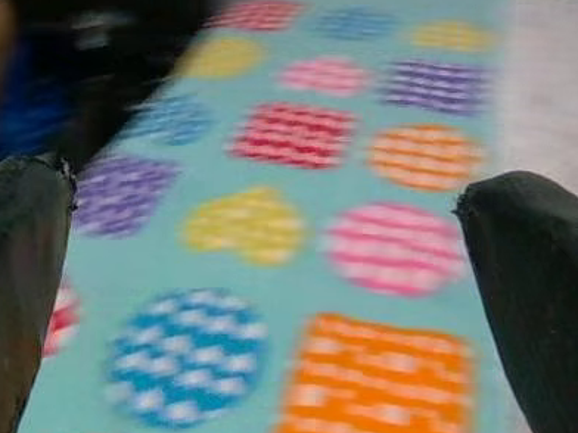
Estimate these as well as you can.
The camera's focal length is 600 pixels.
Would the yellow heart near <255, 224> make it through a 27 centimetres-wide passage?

yes

